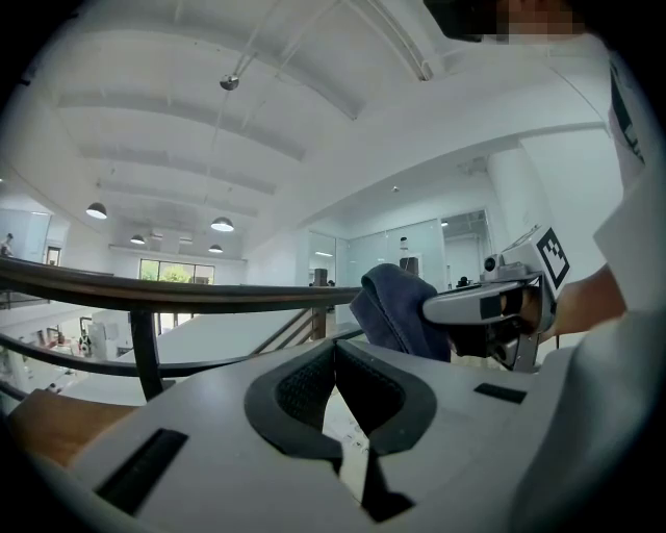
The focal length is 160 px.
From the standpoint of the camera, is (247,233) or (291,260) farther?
(247,233)

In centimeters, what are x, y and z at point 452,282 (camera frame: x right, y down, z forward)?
(323.3, 44.2, 373.6)

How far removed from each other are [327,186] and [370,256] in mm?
2794

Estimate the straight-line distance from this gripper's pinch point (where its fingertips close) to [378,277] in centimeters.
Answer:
7.1

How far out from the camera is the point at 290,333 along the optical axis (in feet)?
7.37

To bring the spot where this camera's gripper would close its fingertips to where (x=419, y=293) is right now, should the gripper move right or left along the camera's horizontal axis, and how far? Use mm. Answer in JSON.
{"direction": "right", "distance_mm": 78}

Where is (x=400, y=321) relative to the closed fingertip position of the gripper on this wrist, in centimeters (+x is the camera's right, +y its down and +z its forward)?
(5.2, -0.3, 2.5)

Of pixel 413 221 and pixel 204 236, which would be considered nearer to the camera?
pixel 413 221

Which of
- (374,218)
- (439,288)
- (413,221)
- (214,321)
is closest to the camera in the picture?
(214,321)

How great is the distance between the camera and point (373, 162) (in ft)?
6.79

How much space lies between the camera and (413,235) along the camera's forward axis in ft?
13.29

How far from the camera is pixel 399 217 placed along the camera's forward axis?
430.4 cm

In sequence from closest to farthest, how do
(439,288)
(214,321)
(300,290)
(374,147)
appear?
(300,290)
(214,321)
(374,147)
(439,288)

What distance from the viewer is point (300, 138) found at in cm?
302.9

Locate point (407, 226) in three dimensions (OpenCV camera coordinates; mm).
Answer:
(2079, -1153, 4192)

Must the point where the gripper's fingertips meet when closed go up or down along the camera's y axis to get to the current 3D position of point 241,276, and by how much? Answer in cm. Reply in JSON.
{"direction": "down", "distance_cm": 35.2}

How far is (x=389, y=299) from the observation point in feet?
0.47

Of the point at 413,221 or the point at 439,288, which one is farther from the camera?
the point at 413,221

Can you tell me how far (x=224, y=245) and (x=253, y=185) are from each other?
3428 mm

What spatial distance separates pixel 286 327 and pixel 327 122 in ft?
13.09

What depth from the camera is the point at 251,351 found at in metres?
1.78

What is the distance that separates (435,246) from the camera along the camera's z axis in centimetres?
360.5

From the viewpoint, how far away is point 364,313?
0.16 meters

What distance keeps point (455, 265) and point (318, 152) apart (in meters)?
4.59

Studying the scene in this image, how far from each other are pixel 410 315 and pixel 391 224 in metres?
4.83

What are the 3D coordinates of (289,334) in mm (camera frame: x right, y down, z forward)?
(-680, 1035, 2228)

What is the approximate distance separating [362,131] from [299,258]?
10.359 feet
